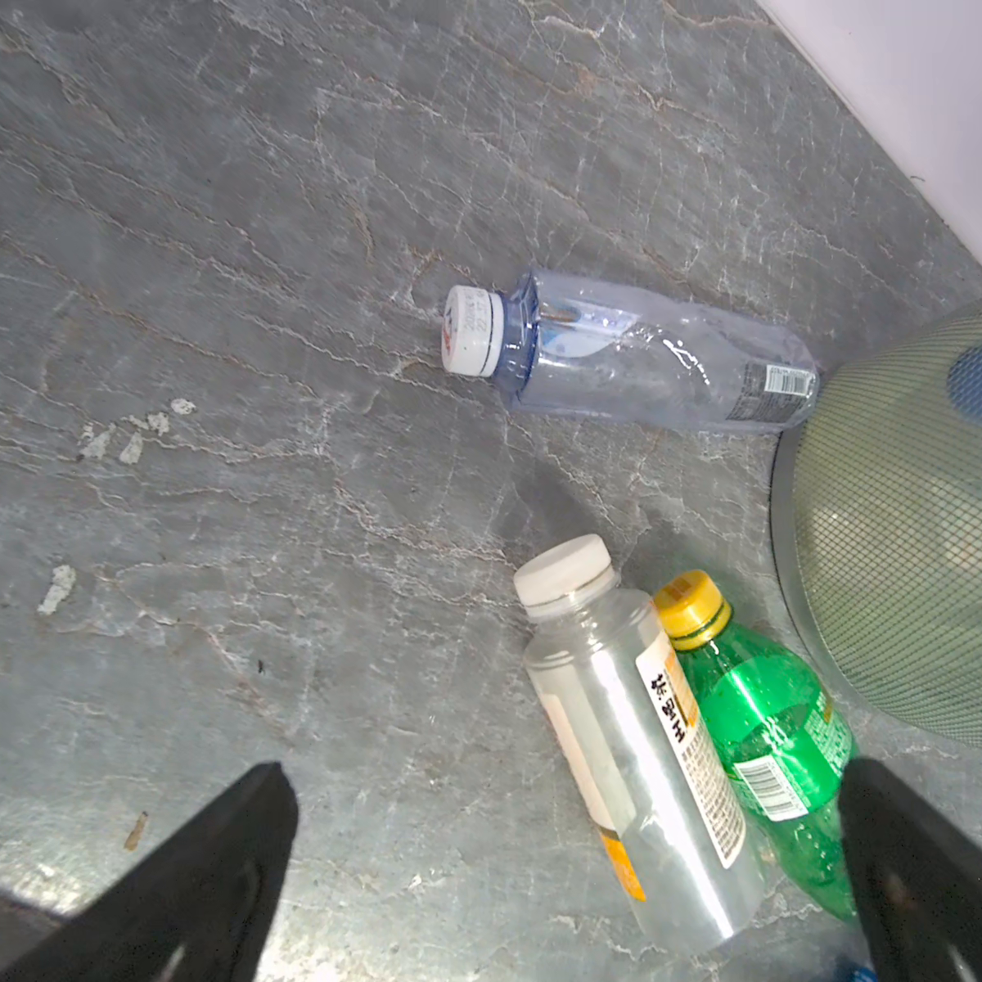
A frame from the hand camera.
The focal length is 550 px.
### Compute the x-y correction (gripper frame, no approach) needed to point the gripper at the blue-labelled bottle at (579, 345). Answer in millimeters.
right 13 and up 35

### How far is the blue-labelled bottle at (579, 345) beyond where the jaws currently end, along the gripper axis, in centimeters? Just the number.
15.8

